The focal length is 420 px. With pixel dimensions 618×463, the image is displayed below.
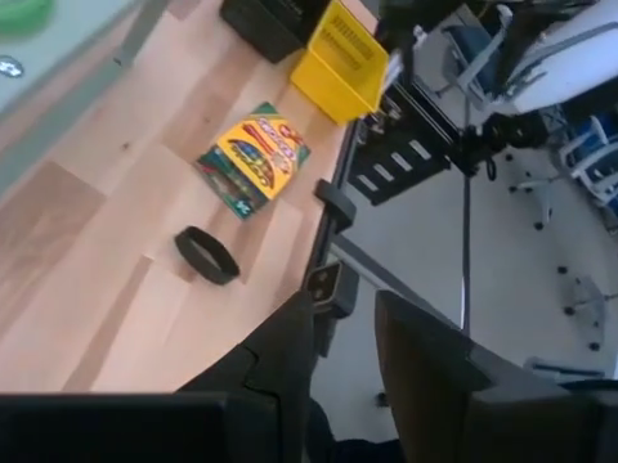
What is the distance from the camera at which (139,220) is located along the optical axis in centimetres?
32.3

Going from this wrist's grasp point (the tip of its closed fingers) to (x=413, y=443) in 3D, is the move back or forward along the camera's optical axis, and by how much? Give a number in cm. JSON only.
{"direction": "back", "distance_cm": 3.1}

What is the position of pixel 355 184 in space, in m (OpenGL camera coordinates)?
(0.093, 0.093, -0.831)

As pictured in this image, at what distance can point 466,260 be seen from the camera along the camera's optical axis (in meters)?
2.47

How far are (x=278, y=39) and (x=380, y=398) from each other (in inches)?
56.89

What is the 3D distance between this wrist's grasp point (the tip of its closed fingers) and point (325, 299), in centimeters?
25.3

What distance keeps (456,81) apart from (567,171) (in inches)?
62.98

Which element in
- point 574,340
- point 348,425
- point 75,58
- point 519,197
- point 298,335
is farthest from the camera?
point 519,197

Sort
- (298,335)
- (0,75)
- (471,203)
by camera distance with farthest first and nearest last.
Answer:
(471,203), (0,75), (298,335)

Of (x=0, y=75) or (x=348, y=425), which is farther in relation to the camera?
(x=348, y=425)

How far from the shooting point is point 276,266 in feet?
1.29

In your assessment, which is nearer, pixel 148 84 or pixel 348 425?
pixel 148 84

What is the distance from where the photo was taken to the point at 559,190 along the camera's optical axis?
13.213 ft

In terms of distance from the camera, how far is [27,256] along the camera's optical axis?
26.4cm

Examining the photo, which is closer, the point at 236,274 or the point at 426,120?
the point at 236,274

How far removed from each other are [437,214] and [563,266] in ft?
5.67

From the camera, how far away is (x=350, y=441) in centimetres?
128.3

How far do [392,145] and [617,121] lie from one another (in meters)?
4.11

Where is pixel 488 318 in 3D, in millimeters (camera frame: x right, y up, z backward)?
(1030, -499, -2375)

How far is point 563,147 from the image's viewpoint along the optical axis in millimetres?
3251

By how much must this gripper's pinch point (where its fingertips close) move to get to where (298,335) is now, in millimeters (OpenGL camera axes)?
(-12, 1, 31)

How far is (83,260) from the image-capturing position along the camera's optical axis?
0.935 ft

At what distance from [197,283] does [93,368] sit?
97mm

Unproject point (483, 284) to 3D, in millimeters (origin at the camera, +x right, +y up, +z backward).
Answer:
(1043, -320, -2482)

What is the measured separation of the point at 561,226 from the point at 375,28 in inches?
144.15

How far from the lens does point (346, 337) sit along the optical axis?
1.61m

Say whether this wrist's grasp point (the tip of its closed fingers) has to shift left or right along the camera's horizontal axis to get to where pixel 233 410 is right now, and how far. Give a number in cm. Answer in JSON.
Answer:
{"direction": "left", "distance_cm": 1.6}
